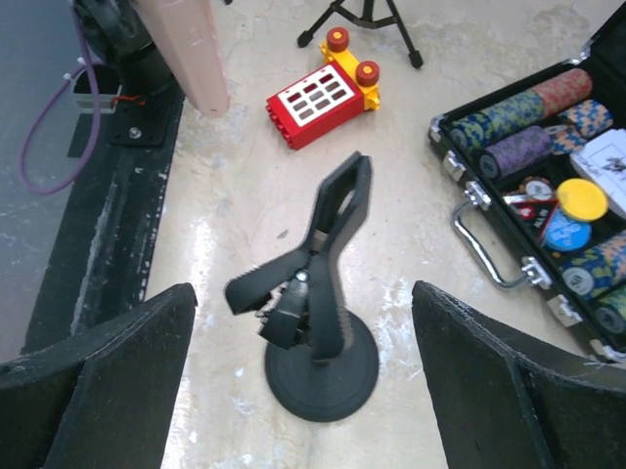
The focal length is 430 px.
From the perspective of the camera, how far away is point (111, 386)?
0.087 metres

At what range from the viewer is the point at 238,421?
1.279 ft

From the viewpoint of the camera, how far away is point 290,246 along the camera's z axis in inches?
18.11

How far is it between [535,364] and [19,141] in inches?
24.21

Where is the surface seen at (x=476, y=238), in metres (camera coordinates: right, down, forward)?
(0.174, 0.005, 0.455)

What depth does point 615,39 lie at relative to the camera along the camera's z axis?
1.602ft

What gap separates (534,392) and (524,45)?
0.622 m

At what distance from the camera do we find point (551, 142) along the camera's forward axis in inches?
18.05

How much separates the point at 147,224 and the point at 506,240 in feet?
1.275

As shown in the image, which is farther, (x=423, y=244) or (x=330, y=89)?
(x=330, y=89)

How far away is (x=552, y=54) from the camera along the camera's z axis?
1.851 feet

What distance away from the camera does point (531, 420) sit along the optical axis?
0.234 feet

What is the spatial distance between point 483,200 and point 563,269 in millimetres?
101

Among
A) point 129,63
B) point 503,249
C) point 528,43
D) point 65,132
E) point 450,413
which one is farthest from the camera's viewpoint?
point 528,43

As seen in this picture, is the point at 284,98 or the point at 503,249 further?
the point at 284,98

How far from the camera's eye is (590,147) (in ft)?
1.542

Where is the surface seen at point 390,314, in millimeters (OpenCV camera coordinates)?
(78, 80, 428)

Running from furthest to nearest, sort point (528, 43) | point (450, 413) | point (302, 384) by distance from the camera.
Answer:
point (528, 43), point (302, 384), point (450, 413)

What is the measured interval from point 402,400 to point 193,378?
0.201 meters

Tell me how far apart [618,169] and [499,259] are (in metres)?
0.164

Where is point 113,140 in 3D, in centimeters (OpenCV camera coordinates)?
(-24.3, -11.5, 51.1)

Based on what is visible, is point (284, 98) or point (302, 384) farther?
point (284, 98)

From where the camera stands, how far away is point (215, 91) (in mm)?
269
